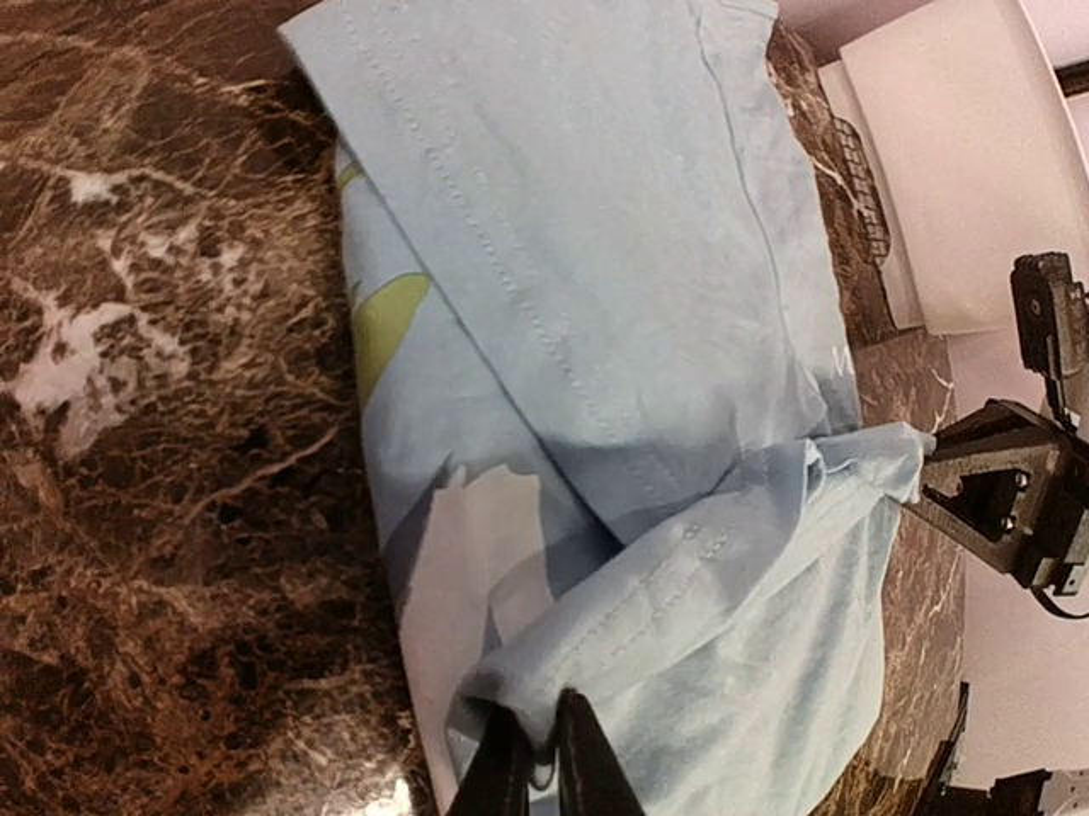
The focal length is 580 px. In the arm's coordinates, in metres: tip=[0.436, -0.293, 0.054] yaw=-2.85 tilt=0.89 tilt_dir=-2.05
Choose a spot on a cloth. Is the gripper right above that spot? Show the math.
Cloth: at (637, 509)
Going straight down, the gripper lands at: (464, 688)
Offset right in the picture ≈ 0.049 m
Offset up in the picture ≈ 0.038 m
Picture right, in the arm's axes = (cos(yaw), sin(yaw)) = (cos(-2.85), sin(-2.85)) = (-0.958, -0.287)
Picture up, in the arm's axes = (-sin(yaw), cos(yaw)) = (0.287, -0.958)
Move = offset right · picture right + offset up · picture up = 0.049 · (-0.958, -0.287) + 0.038 · (0.287, -0.958) = (-0.036, -0.050) m
Goal = tip + move = (0.436, -0.293) + (-0.036, -0.050) = (0.400, -0.343) m
Distance to move = √((-0.036)² + (-0.050)²) = 0.062 m
Lined up (within 0.02 m)? 0.062 ≥ 0.02, so no
